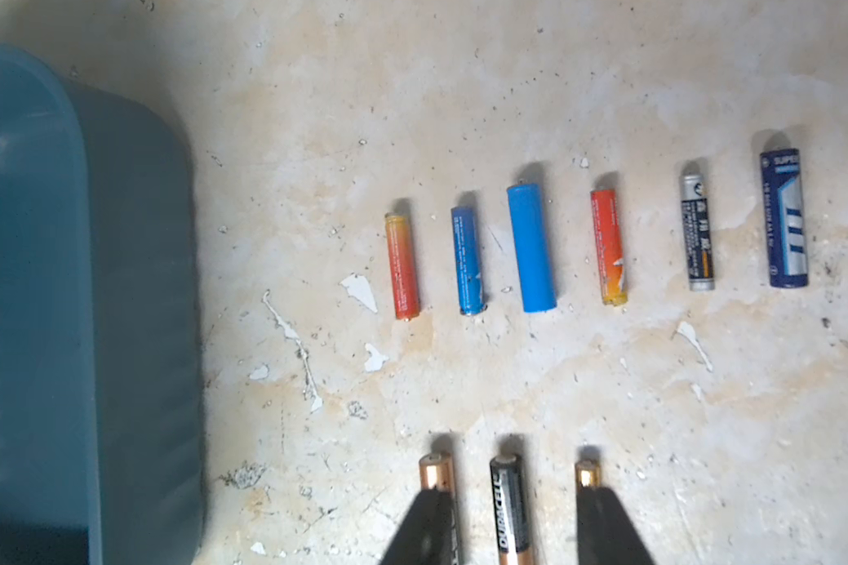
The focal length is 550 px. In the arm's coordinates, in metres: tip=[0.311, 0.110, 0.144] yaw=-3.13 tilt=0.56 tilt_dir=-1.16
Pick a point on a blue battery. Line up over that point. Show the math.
Blue battery: at (525, 199)
Where the gripper would land: (568, 358)
Offset right in the image ≈ -0.015 m
Offset up in the image ≈ 0.061 m
Image right, in the arm's axes = (cos(yaw), sin(yaw)) = (cos(-3.13), sin(-3.13)) = (-1.000, -0.012)
Image up, in the arm's axes = (-sin(yaw), cos(yaw)) = (0.012, -1.000)
Move = offset right · image right + offset up · image up = -0.015 · (-1.000, -0.012) + 0.061 · (0.012, -1.000) = (0.016, -0.061) m
Target = tip + move = (0.311, 0.110) + (0.016, -0.061) = (0.327, 0.049) m
Distance to move = √(0.016² + (-0.061)²) = 0.063 m
Lined up before moving (within 0.02 m)? 0.063 ≥ 0.02, so no
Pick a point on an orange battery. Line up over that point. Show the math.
Orange battery: at (606, 220)
Where the gripper would land: (568, 358)
Offset right in the image ≈ 0.017 m
Offset up in the image ≈ 0.054 m
Image right, in the arm's axes = (cos(yaw), sin(yaw)) = (cos(-3.13), sin(-3.13)) = (-1.000, -0.012)
Image up, in the arm's axes = (-sin(yaw), cos(yaw)) = (0.012, -1.000)
Move = offset right · image right + offset up · image up = 0.017 · (-1.000, -0.012) + 0.054 · (0.012, -1.000) = (-0.016, -0.054) m
Target = tip + move = (0.311, 0.110) + (-0.016, -0.054) = (0.295, 0.056) m
Distance to move = √((-0.016)² + (-0.054)²) = 0.056 m
Lined up before moving (within 0.02 m)? 0.056 ≥ 0.02, so no
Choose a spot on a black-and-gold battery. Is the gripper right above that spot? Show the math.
Black-and-gold battery: at (513, 539)
Where the gripper would land: (568, 358)
Offset right in the image ≈ -0.021 m
Offset up in the image ≈ -0.067 m
Image right, in the arm's axes = (cos(yaw), sin(yaw)) = (cos(-3.13), sin(-3.13)) = (-1.000, -0.012)
Image up, in the arm's axes = (-sin(yaw), cos(yaw)) = (0.012, -1.000)
Move = offset right · image right + offset up · image up = -0.021 · (-1.000, -0.012) + (-0.067) · (0.012, -1.000) = (0.020, 0.067) m
Target = tip + move = (0.311, 0.110) + (0.020, 0.067) = (0.331, 0.177) m
Distance to move = √(0.020² + 0.067²) = 0.070 m
Lined up (within 0.02 m)? 0.070 ≥ 0.02, so no
